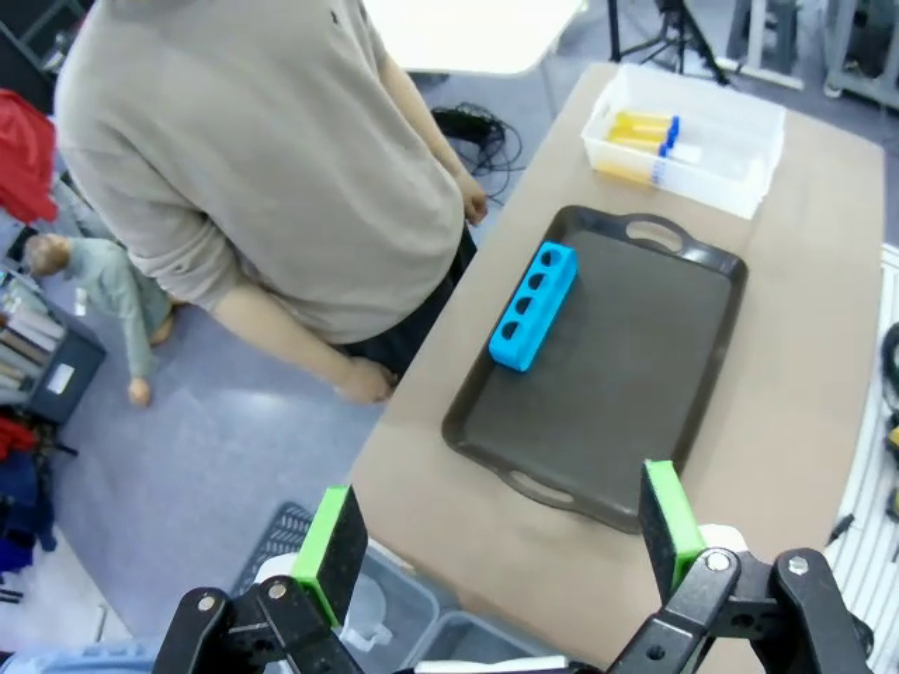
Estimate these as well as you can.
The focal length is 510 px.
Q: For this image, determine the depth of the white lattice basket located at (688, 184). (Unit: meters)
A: 0.665 meters
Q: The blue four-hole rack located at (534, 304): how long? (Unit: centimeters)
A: 17.7 centimeters
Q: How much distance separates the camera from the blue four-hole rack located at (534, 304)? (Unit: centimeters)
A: 63.5 centimeters
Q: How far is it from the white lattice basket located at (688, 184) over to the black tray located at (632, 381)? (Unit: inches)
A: 12.1 inches
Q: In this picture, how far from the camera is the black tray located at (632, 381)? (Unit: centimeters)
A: 60.8 centimeters
